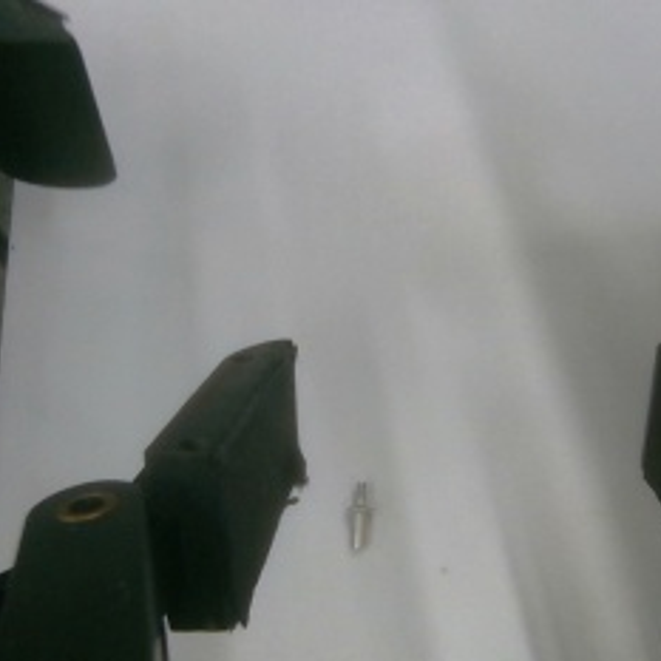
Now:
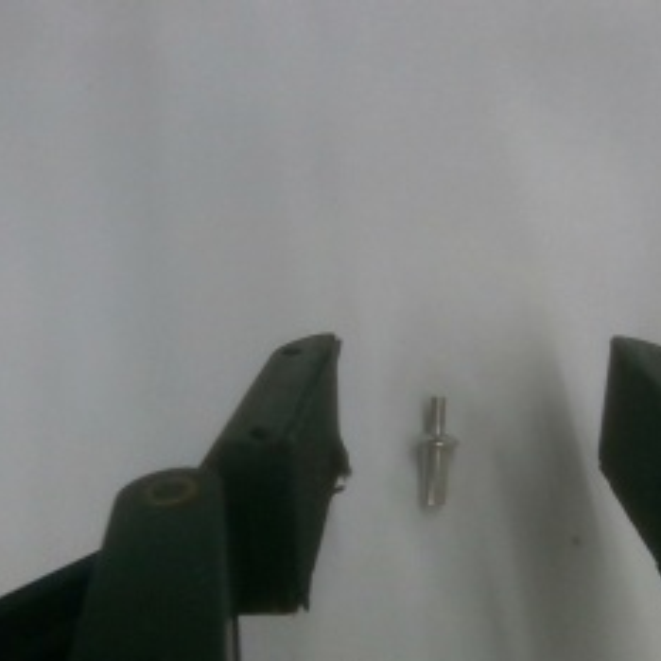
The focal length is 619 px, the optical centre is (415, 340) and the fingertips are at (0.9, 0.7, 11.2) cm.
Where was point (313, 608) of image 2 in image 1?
[251, 625]
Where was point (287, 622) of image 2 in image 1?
[223, 640]
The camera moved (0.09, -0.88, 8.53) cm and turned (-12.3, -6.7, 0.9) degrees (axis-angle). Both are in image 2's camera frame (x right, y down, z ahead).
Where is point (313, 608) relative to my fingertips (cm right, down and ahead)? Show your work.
In image 1: (251, 625)
Lens distortion: small
Without the rotation = (251, 625) rotated by (12.3, 6.7, -0.9) degrees = (338, 474)
Disparity in y = 474 − 608 = -134 px
Pixels from centre = 474 − 340 = 134 px
Depth = (focal length × move down − pixels from centre × move ahead) ÷ disparity = (619 × (-0.88) − 134 × 8.53) ÷ (-134) = (-544.72 − 1143.02) ÷ (-134) = -1687.74 ÷ (-134) = 12.6 cm
Right of the camera = (x − centre x) × depth ÷ focal length = (313 − 415) × 12.6 ÷ 619 = -2.1 cm
Down from the camera = (y − centre y) × depth ÷ focal length = (608 − 340) × 12.6 ÷ 619 = 5.5 cm
From the fingertips = (right, down, depth) − fingertips = (-2.1, 5.5, 12.6) − (0.9, 0.7, 11.2) = (-3.0, 4.8, 1.4) cm
Would closing now pinch that exact spot? no
